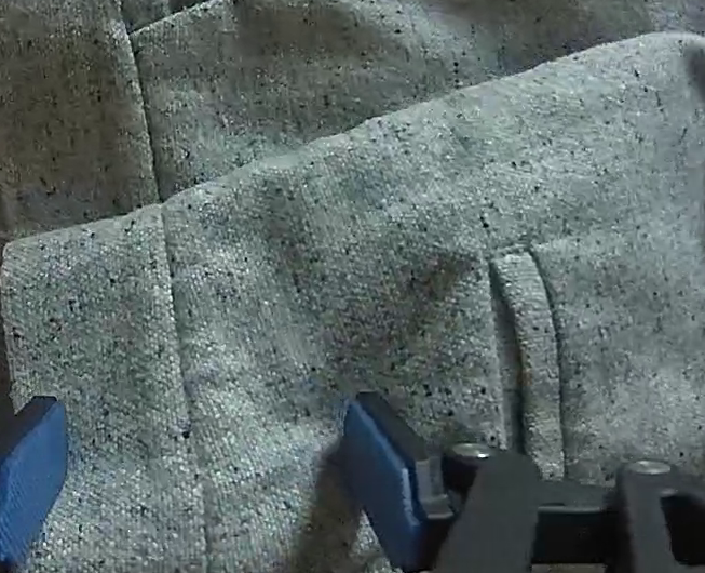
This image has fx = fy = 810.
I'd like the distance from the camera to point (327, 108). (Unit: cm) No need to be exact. 21 cm
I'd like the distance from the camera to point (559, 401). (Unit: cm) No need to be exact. 17 cm
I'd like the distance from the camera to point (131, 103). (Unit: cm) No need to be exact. 19 cm
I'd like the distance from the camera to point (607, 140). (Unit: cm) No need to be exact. 19 cm
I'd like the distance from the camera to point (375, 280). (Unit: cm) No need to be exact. 16 cm
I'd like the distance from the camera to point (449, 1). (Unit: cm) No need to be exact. 22 cm
